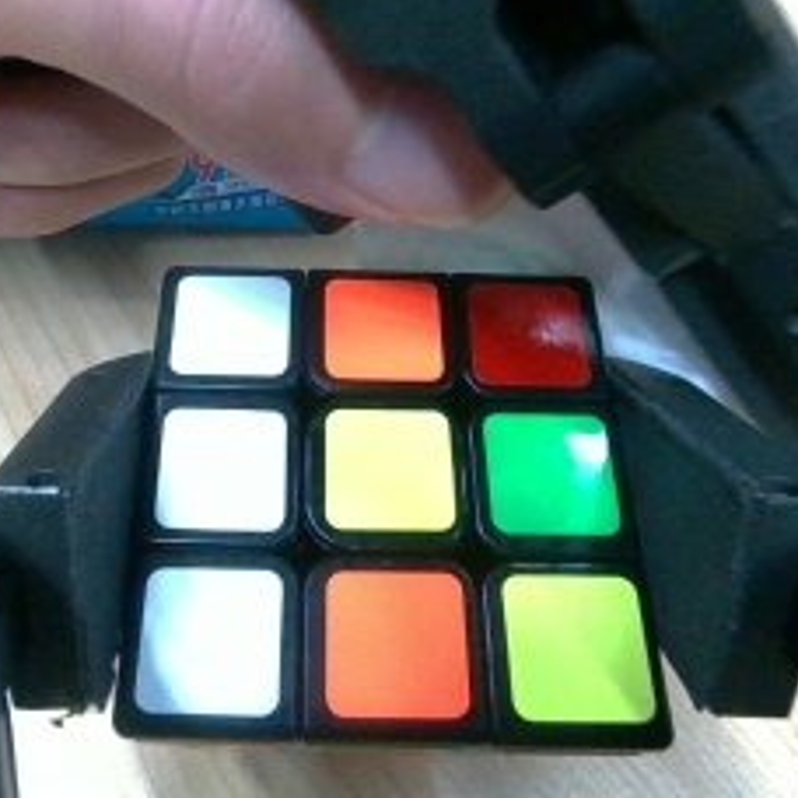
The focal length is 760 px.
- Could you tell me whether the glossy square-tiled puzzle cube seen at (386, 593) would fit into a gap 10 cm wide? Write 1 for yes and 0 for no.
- 1
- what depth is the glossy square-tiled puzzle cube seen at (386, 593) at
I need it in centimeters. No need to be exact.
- around 7 cm
